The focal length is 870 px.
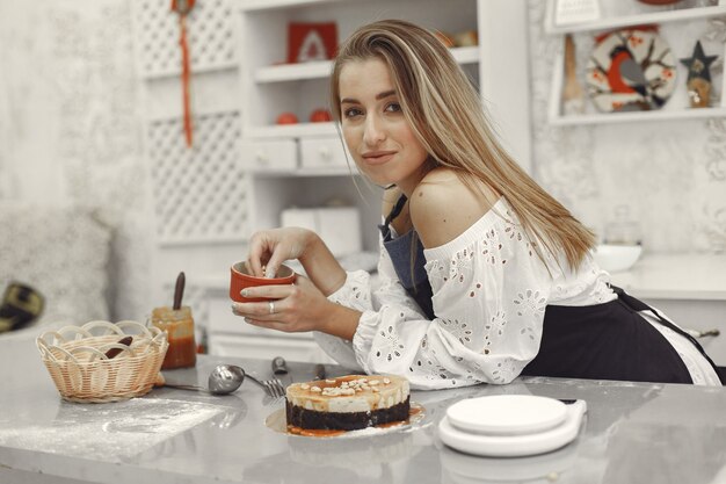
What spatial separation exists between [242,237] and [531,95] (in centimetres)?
151

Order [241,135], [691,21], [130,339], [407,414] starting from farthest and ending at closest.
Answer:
[241,135], [691,21], [130,339], [407,414]

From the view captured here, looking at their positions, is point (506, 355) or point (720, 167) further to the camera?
point (720, 167)

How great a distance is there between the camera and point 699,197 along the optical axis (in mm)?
3283

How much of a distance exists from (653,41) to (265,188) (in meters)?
1.66

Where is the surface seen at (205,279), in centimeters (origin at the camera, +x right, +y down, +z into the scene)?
(-63, 15, 349)

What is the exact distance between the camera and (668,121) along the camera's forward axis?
10.8 feet

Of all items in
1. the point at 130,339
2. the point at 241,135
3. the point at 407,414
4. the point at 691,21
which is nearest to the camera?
the point at 407,414

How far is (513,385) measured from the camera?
162 cm

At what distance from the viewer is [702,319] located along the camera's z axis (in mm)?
2615

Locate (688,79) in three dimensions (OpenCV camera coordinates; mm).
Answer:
(1169, -584, 3137)

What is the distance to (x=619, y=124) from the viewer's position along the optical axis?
11.0 ft

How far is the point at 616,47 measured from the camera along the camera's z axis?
3.23 meters

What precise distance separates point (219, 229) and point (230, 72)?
74 cm

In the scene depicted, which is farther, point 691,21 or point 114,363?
point 691,21

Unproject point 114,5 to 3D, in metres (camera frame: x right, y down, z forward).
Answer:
(-1.23, -1.17, 4.31)

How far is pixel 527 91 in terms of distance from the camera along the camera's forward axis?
338cm

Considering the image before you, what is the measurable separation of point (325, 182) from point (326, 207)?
0.16 meters

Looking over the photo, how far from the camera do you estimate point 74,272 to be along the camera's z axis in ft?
13.7

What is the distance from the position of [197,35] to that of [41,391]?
260 centimetres

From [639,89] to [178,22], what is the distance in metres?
2.12

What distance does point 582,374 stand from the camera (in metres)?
1.82

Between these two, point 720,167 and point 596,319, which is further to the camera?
point 720,167
